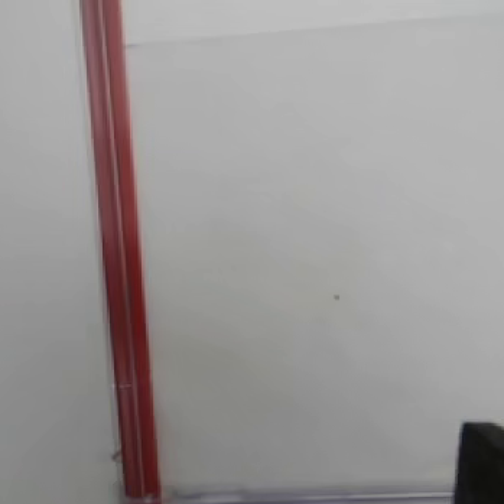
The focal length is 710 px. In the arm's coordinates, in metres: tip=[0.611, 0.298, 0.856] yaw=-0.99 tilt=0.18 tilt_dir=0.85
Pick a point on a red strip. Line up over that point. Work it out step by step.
Red strip: pixel (103, 25)
Spot straight below the gripper: (217, 354)
Error right in the image: about -0.029 m
Error up in the image: about 0.087 m
Image right, in the arm's axes = (cos(yaw), sin(yaw)) = (cos(-0.99), sin(-0.99)) = (0.549, -0.836)
Image up, in the arm's axes = (-sin(yaw), cos(yaw)) = (0.836, 0.549)
Move = error right * image right + error up * image up = -0.029 * (0.549, -0.836) + 0.087 * (0.836, 0.549) = (0.057, 0.072) m
New position = tip + move = (0.611, 0.298) + (0.057, 0.072) = (0.668, 0.370) m
Distance to move = sqrt(0.057^2 + 0.072^2) = 0.092 m
Lined up before the move (within 0.02 m)? 0.092 >= 0.02, so no
